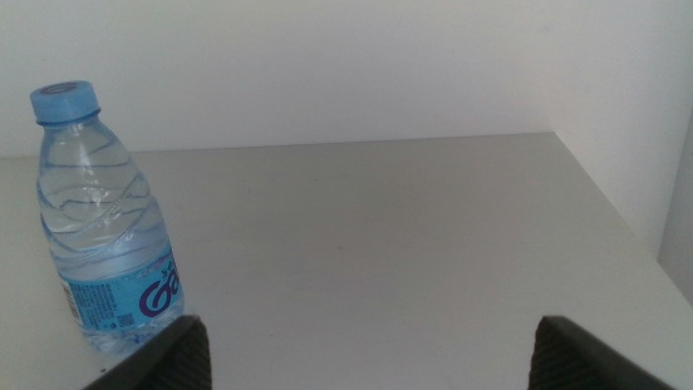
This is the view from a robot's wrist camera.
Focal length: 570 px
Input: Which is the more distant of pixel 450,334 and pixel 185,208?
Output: pixel 185,208
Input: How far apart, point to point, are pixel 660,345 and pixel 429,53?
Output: 364 millimetres
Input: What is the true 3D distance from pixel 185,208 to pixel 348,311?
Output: 213 millimetres
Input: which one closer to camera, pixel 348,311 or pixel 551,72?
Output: pixel 348,311
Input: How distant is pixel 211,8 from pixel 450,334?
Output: 403 millimetres
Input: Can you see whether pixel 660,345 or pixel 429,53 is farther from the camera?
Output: pixel 429,53
